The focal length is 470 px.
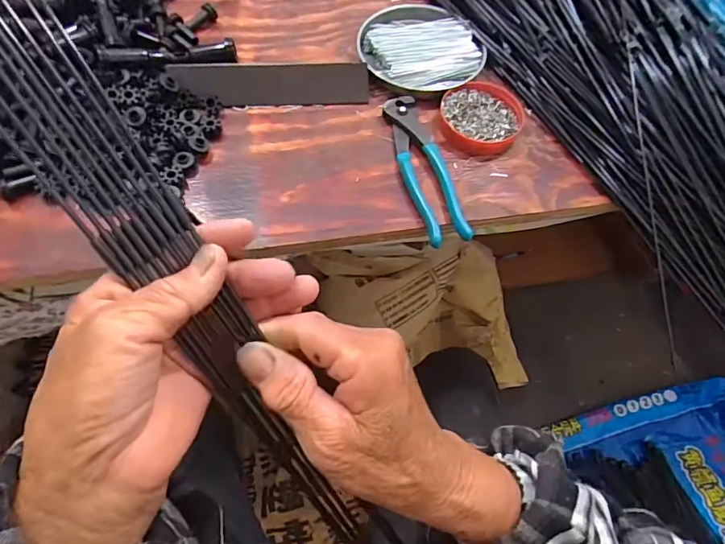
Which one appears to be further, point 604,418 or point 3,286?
point 604,418

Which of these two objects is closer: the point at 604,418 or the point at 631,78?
the point at 631,78

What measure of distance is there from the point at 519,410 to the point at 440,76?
35.30 inches

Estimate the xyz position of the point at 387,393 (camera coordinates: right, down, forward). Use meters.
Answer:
(0.012, 0.056, 0.216)

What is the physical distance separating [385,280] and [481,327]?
261 mm

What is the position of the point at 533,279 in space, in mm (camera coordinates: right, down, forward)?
(448, 20, 1235)

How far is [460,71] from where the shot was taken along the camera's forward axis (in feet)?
1.605

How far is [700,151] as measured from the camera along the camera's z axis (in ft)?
1.366

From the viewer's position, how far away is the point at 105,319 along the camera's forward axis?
7.59 inches

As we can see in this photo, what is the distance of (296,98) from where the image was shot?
48.0 centimetres

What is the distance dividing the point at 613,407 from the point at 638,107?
81.7 centimetres

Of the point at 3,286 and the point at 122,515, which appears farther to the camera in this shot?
the point at 3,286

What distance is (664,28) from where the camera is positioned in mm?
454

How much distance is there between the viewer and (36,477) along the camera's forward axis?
18.4cm

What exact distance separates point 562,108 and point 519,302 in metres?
0.849

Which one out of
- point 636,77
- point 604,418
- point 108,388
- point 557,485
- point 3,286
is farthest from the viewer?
point 604,418

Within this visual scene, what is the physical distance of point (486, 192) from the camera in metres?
0.440

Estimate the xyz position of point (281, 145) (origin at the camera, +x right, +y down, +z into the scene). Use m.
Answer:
(-0.077, -0.121, 0.449)

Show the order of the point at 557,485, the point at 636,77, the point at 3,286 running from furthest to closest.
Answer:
the point at 636,77, the point at 3,286, the point at 557,485

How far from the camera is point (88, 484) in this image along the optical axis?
188mm

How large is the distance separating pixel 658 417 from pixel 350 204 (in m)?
0.976

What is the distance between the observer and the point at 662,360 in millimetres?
1070

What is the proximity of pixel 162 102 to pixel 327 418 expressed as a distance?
1.185 ft
